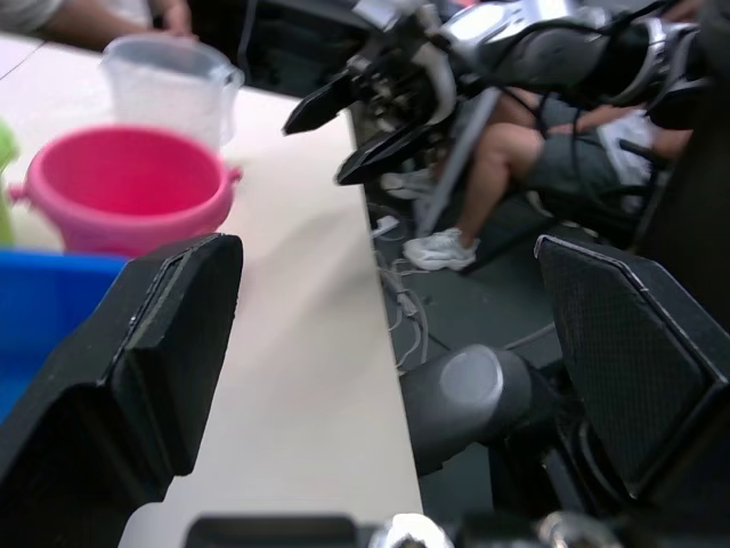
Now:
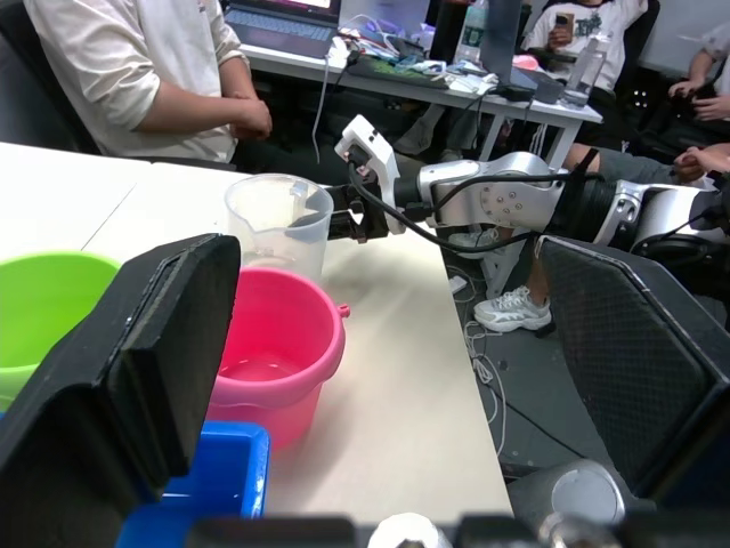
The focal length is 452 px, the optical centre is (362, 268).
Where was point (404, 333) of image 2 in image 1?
[310, 227]
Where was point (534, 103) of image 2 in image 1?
hidden
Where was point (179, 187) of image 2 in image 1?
[76, 74]
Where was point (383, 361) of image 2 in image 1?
[286, 249]
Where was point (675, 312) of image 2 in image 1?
on the gripper
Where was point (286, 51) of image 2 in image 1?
out of view
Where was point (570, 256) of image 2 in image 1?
on the gripper
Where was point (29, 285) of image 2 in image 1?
out of view
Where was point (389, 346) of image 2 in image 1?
[294, 237]
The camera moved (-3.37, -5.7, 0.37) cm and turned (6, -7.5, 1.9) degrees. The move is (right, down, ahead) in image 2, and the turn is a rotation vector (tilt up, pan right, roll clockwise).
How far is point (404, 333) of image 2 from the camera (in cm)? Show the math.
Same point in image 1: (310, 227)
Lens distortion: small
With the camera's turn undone = (310, 227) rotated by (-6, 7.5, -1.9) degrees = (369, 275)
Shift in y = 275 - 333 = -58 px
Pixels from centre = 275 - 268 = 7 px
Depth = (focal length * move down - pixels from centre * move ahead) / shift = (452 * (-5.7) - 7 * 0.37) / (-58) = (-2576.4 - 2.59) / (-58) = -2578.99 / (-58) = 44.5 cm
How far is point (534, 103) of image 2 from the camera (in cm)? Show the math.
Same point in image 1: hidden, so can't triangulate
Depth by eye ≈ 114.7 cm
